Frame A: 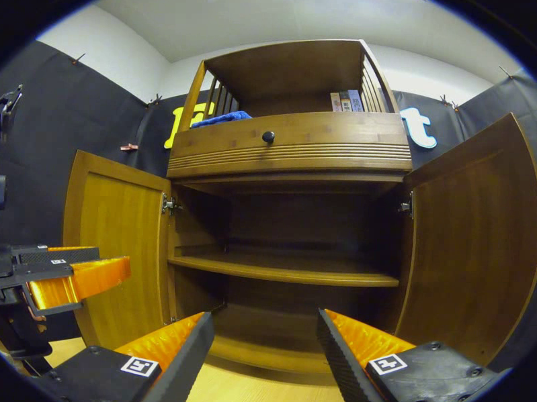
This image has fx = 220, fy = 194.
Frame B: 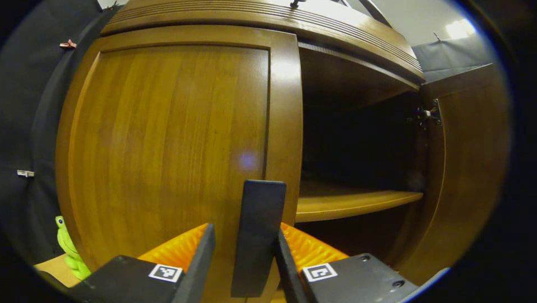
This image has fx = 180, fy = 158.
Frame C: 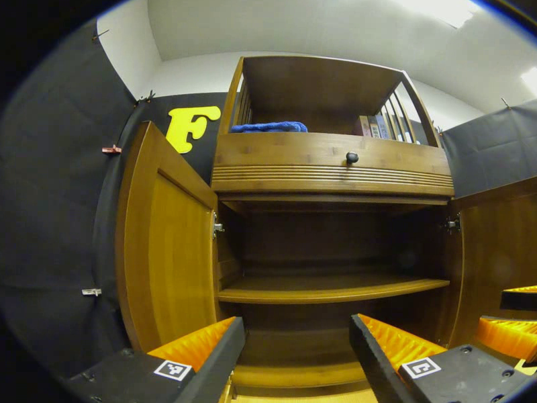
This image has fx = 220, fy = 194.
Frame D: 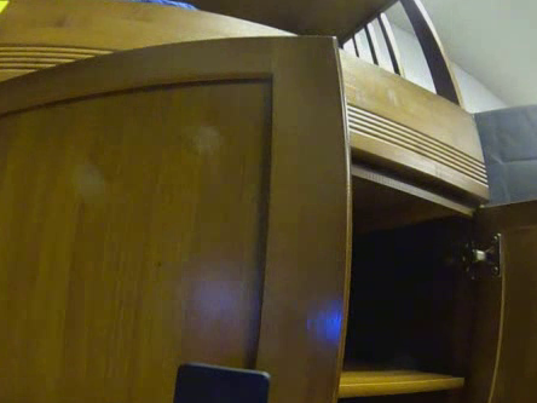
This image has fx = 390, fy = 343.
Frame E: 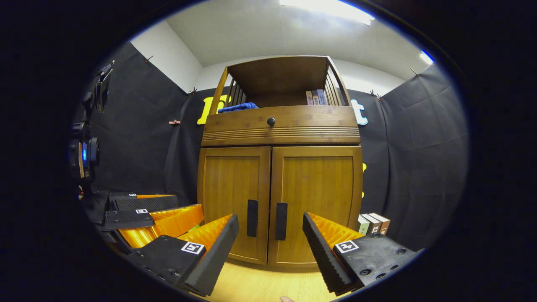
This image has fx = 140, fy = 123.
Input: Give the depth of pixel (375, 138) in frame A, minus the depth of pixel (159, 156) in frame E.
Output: -400 mm
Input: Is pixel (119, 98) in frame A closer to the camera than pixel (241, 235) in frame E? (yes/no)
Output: No
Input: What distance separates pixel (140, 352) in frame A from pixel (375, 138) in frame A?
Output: 471 mm
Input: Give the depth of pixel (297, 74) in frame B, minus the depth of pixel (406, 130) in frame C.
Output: -509 mm
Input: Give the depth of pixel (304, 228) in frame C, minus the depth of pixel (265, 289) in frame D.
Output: 536 mm
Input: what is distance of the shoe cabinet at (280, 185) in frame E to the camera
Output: 381 mm
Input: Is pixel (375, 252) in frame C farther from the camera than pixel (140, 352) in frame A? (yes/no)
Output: Yes
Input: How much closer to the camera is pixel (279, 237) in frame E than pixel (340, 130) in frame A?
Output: 85 mm
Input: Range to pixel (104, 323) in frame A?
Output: 261 mm
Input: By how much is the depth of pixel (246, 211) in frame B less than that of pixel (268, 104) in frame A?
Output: 787 mm
